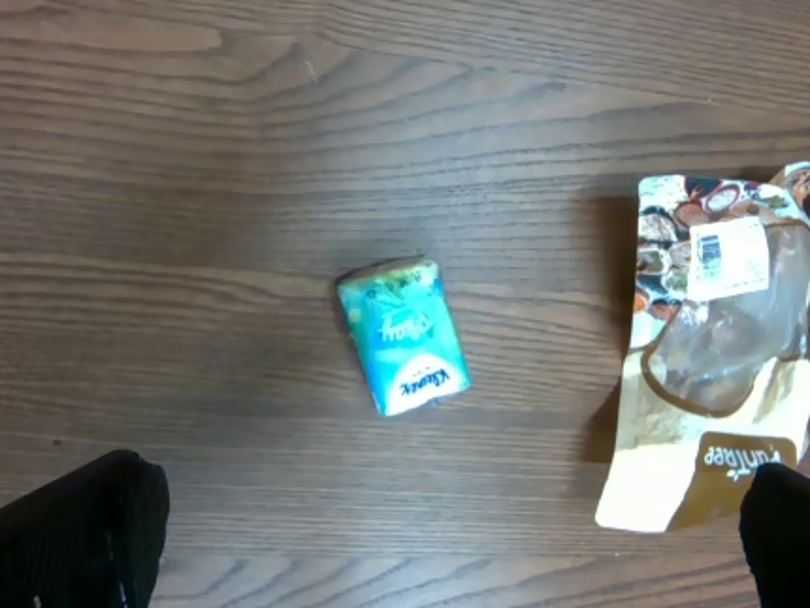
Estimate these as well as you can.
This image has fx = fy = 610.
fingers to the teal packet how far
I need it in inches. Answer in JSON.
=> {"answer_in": 8.5}
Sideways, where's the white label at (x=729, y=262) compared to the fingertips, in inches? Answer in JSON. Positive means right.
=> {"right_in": 5.7}
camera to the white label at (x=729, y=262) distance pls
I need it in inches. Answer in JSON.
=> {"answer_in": 12.3}
